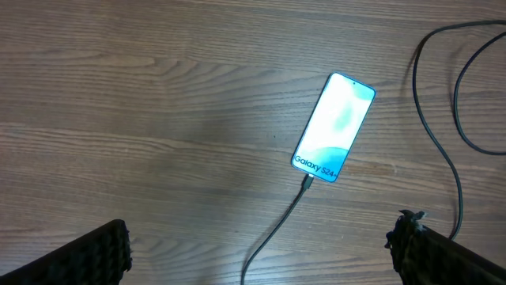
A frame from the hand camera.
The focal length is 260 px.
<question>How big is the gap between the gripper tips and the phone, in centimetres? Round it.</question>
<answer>roughly 34 cm</answer>
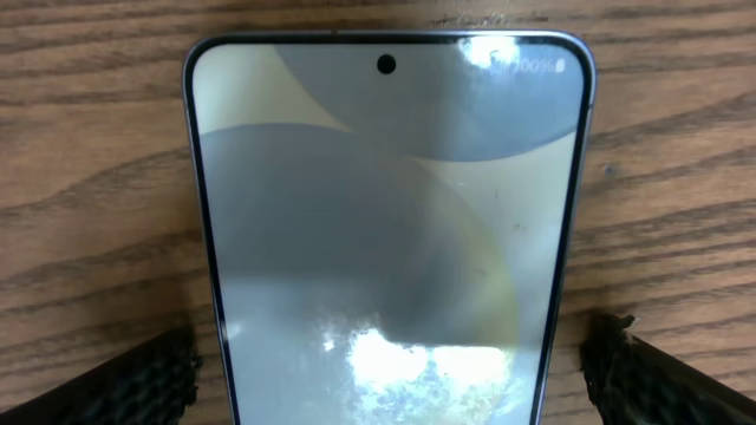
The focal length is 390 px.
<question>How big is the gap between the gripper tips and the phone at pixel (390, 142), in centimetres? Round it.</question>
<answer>roughly 5 cm</answer>
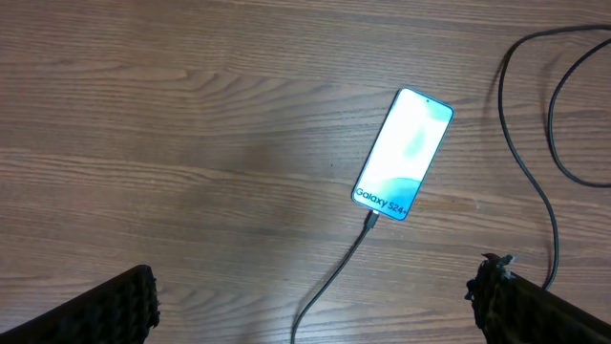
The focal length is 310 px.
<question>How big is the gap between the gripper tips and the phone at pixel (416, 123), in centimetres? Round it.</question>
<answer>roughly 34 cm</answer>
